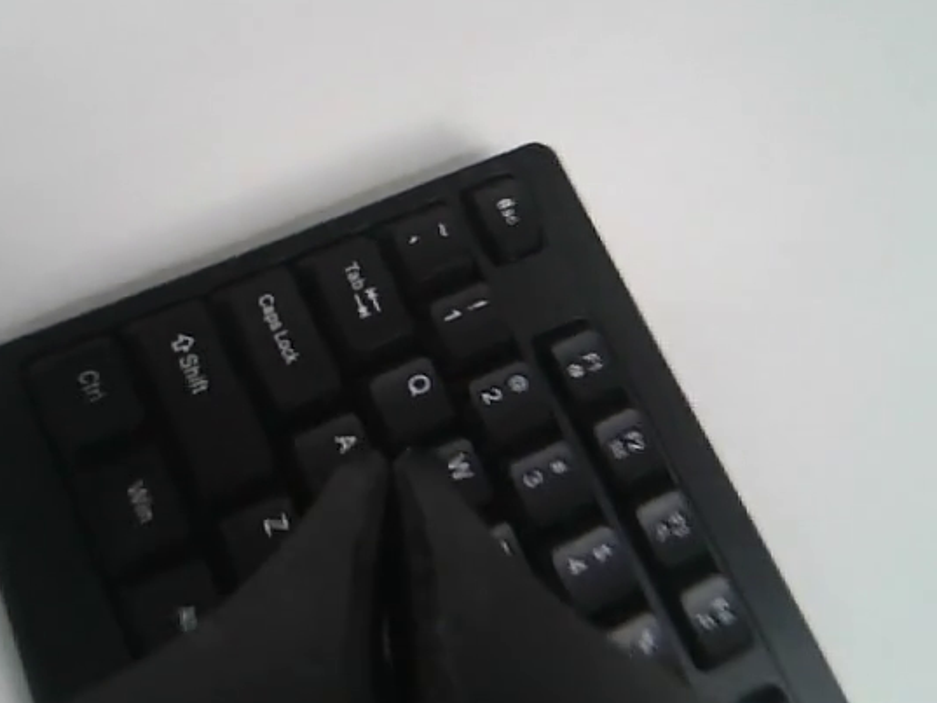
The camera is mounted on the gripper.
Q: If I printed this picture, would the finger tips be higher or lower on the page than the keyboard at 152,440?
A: lower
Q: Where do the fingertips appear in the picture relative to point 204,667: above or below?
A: above
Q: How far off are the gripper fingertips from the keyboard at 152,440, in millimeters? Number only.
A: 67
